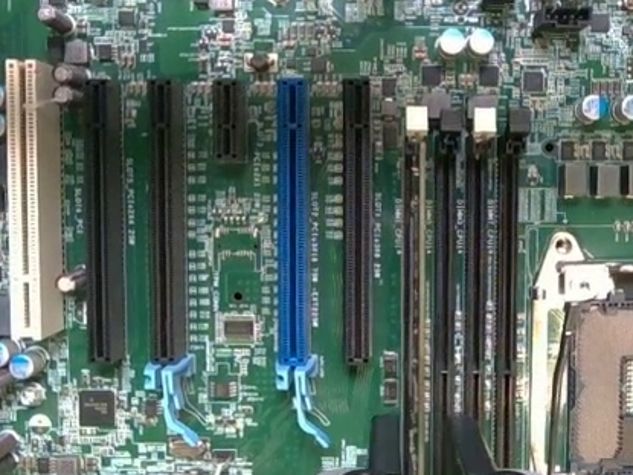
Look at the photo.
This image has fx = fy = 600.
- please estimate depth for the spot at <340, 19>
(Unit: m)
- Close to 0.194 m.
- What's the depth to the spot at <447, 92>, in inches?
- Maybe 7.6 in.
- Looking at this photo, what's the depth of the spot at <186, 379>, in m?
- 0.209 m or so.
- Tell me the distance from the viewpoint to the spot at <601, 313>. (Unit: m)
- Its depth is about 0.192 m.
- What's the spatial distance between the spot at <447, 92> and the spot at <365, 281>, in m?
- It's about 0.068 m.
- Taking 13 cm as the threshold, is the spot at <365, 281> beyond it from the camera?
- yep
